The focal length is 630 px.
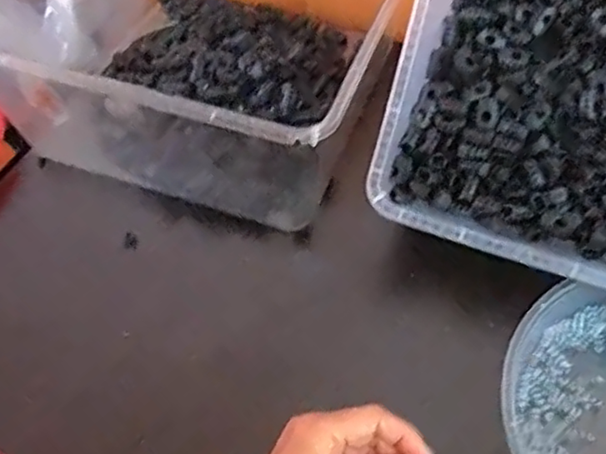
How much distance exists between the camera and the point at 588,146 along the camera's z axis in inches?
16.86

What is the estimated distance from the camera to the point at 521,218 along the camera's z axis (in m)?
0.434

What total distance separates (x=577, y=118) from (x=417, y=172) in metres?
0.115

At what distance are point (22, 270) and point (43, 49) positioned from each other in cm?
20.2

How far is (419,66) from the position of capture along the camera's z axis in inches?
17.77

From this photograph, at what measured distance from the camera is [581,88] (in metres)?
0.432

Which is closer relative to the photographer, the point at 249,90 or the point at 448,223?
the point at 448,223

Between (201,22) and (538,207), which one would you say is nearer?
(538,207)

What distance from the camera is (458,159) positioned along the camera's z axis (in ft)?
1.435

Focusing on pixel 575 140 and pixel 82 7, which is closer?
pixel 575 140

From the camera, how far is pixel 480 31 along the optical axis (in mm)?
459

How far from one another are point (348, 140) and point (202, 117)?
159 millimetres

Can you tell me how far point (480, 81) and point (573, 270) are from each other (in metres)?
0.146

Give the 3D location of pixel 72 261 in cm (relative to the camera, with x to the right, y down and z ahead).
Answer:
(-18.3, 2.7, 50.7)

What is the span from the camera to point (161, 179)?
52.4 centimetres

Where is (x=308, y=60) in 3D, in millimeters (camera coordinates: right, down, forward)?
(5, -155, 579)

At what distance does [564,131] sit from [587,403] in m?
0.184

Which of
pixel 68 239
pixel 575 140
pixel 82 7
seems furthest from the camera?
pixel 82 7

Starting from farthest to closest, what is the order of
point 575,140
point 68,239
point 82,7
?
point 82,7, point 68,239, point 575,140

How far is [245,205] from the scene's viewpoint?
50.3cm

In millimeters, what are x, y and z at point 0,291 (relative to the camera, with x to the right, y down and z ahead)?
(-232, 49, 491)

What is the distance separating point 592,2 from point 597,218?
0.532 feet

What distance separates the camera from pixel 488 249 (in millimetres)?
432
